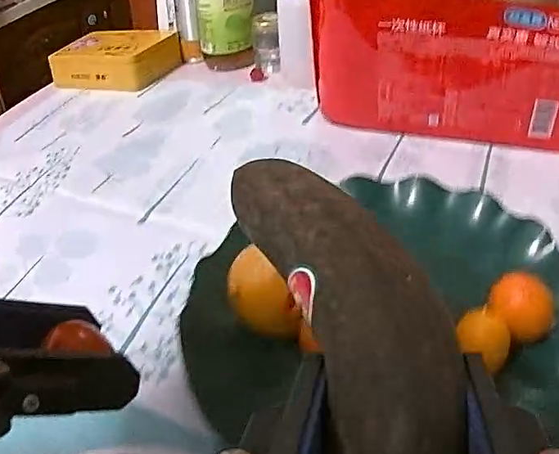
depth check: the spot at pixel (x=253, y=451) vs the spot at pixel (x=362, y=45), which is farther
the spot at pixel (x=362, y=45)
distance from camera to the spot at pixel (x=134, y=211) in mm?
about 406 mm
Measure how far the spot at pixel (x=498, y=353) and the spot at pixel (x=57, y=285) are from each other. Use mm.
about 302 mm
